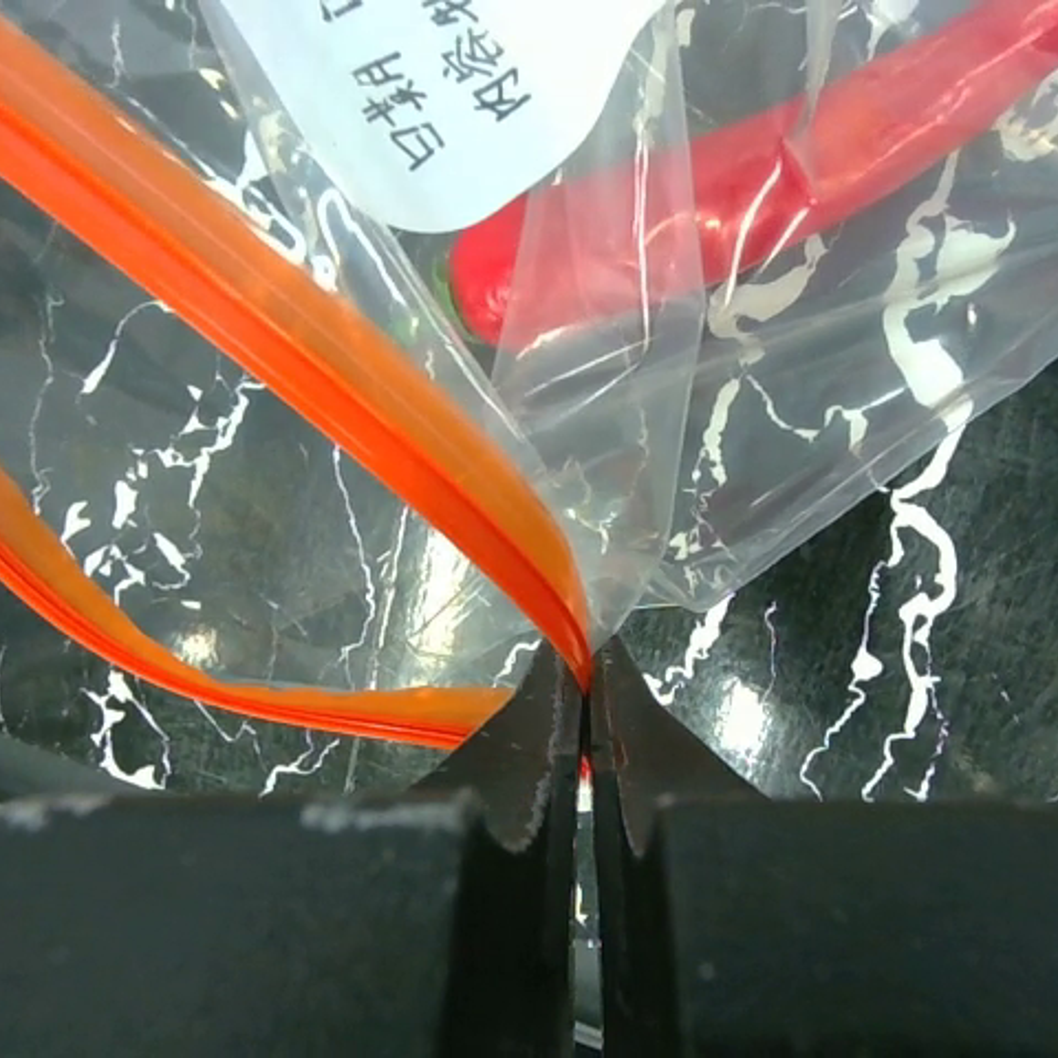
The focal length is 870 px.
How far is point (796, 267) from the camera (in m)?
0.20
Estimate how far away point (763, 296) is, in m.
0.20
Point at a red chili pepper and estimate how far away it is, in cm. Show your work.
Location: (774, 186)
Edge pixels: (772, 111), (822, 229)
Span in pixels = √((822 − 772)² + (229 − 111)²) = 128 px
Physical span ≈ 2.7 cm
Distance from the camera = focal length × physical span ÷ span in pixels = 870 × 2.7 ÷ 128 = 18.4 cm
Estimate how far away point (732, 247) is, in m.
0.19
